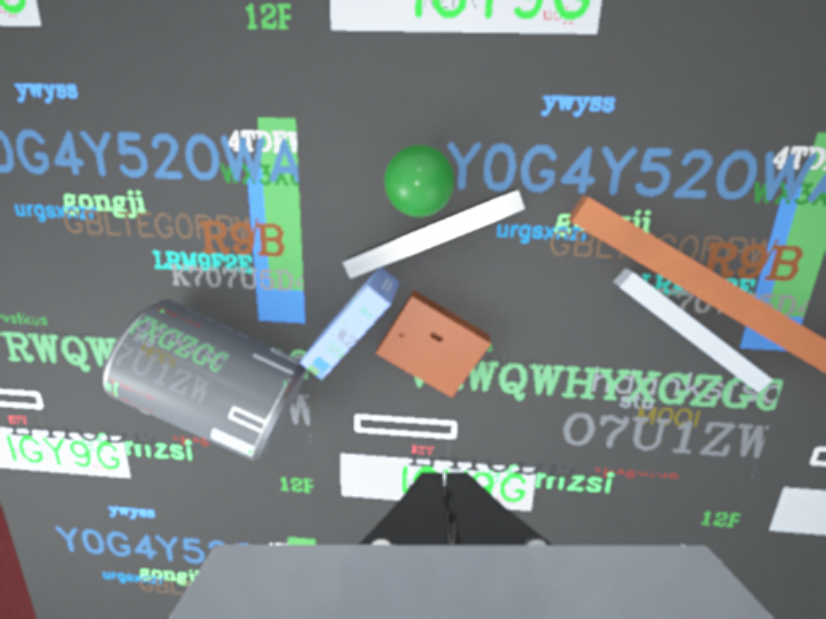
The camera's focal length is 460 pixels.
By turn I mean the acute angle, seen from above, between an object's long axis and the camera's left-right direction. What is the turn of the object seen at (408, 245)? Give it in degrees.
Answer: 23
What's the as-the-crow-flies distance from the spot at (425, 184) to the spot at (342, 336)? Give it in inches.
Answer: 4.1
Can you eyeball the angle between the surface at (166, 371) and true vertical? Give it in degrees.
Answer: 65
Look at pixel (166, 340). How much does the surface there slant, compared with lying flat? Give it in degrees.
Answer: 51
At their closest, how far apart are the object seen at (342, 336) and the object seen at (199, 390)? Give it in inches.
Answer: 0.5
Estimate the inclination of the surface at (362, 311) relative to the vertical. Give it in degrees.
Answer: 89
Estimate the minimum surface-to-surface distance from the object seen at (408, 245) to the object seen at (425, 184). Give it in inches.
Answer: 0.3
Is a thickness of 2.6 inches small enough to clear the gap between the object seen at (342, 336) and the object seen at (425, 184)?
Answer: no
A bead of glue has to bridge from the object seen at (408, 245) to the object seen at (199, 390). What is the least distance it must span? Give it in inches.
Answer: 2.7
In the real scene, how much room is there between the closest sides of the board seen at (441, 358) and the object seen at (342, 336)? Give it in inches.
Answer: 0.4
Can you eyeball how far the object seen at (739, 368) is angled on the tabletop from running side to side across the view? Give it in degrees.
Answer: 35
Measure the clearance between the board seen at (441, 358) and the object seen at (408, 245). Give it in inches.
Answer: 1.1
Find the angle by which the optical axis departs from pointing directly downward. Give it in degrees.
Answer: 19
